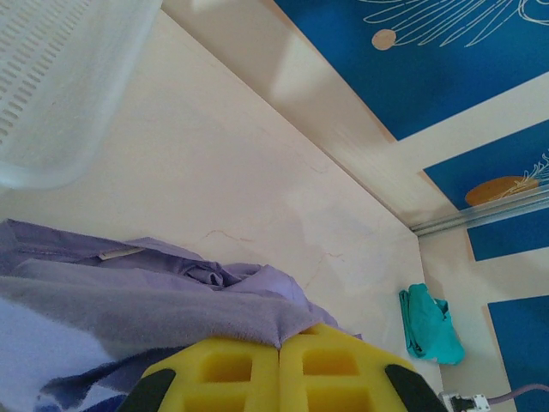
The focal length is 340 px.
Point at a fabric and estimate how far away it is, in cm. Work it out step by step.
Location: (431, 338)
Edge pixels: (413, 285), (440, 362)
Size in pixels = √((440 − 413)² + (362 − 285)²) = 82 px
Physical size ≈ 18.3 cm
Distance = focal length × physical size ÷ size in pixels = 340 × 18.3 ÷ 82 = 75.9 cm
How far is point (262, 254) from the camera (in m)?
0.471
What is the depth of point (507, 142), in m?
0.697
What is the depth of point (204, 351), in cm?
7.1
